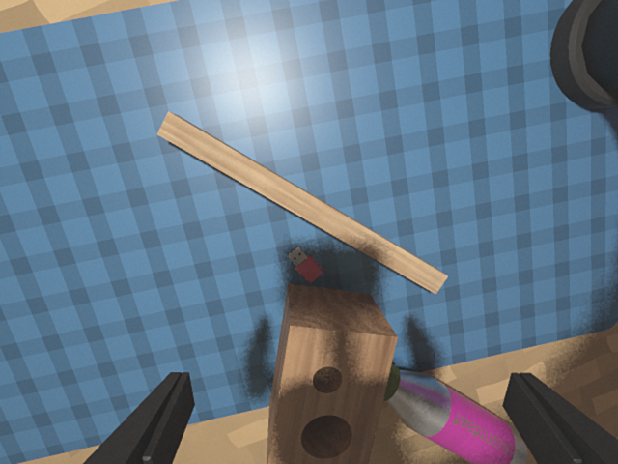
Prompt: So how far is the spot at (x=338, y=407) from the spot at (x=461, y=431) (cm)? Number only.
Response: 12.0

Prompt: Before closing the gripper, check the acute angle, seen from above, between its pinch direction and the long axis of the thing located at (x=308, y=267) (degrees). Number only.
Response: 50

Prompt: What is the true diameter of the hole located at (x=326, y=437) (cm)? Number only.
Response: 3.5

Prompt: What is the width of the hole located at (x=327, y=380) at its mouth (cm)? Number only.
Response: 2.0

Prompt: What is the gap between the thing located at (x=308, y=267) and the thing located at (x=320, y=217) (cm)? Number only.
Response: 2.3

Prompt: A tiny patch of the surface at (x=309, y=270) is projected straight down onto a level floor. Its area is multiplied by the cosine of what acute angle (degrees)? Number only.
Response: 0

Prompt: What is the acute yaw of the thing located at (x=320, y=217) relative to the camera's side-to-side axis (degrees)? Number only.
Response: 31

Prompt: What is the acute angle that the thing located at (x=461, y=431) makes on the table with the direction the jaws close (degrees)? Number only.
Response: 35

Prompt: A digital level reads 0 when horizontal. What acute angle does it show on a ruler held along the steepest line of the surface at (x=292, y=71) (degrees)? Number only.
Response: 0

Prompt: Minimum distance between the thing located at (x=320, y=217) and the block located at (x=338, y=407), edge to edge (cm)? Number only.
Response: 3.0

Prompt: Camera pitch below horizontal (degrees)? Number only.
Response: 77

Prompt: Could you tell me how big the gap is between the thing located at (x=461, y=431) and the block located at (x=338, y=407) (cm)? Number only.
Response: 0.5

